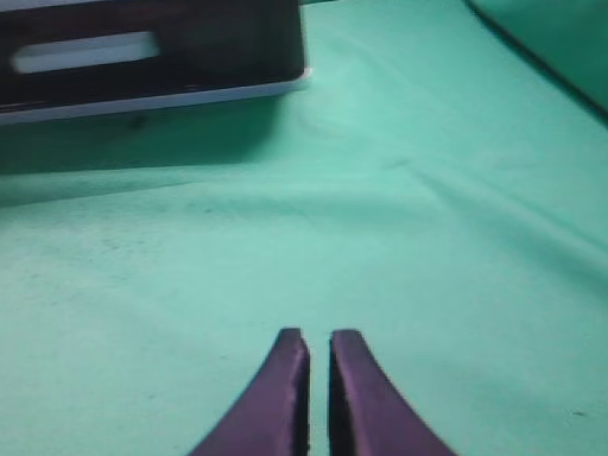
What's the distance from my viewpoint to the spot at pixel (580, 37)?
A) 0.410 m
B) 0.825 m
A
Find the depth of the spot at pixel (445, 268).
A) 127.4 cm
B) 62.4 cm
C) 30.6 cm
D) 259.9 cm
C
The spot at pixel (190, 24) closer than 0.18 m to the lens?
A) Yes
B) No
B
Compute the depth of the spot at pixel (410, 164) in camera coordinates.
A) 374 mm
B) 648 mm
A
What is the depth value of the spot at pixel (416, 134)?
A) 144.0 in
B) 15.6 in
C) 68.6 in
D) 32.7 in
B
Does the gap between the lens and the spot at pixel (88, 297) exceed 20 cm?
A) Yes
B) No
A
